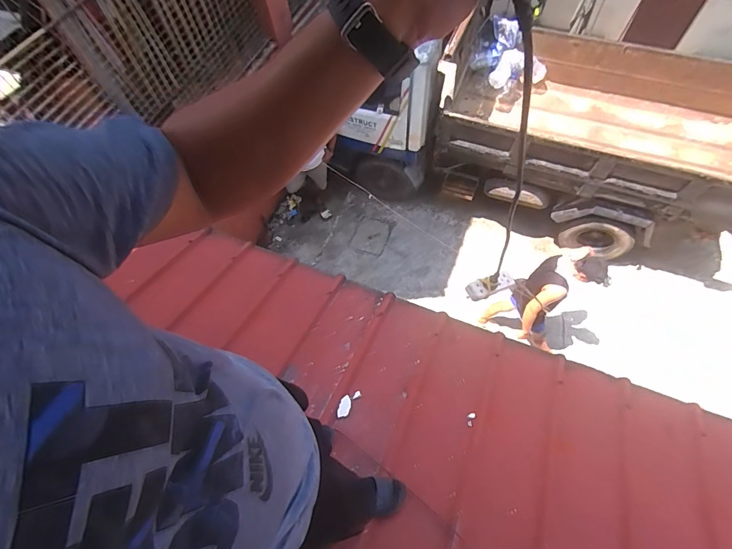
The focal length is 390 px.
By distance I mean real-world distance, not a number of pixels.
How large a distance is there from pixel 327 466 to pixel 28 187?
75.9cm

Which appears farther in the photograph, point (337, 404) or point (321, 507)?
point (337, 404)

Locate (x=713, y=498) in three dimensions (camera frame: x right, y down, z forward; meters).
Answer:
(1.253, 0.806, 1.415)

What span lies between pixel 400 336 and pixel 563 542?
34.96 inches

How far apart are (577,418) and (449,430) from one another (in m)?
0.494

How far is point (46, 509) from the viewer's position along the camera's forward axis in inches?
7.43

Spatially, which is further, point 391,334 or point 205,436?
point 391,334

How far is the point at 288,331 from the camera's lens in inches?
67.09

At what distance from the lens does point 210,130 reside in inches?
13.00

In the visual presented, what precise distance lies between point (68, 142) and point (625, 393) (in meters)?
1.937

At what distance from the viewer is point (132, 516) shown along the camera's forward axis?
0.237 metres

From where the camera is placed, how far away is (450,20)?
26.5 cm

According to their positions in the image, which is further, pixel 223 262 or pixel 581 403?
pixel 223 262

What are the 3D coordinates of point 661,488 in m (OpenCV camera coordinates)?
(1.045, 0.757, 1.387)

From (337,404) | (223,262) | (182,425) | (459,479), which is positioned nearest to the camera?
(182,425)

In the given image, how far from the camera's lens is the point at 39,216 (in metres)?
0.236

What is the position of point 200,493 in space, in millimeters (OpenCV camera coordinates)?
(-130, 172, 308)

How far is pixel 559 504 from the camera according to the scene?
1.319 m

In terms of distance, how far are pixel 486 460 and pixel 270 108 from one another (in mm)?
1442

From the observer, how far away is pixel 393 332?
1.741m

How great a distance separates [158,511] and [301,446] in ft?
0.918

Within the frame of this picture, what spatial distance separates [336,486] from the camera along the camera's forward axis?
78.9cm

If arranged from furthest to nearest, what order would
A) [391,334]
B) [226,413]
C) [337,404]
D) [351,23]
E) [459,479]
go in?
[391,334], [337,404], [459,479], [226,413], [351,23]
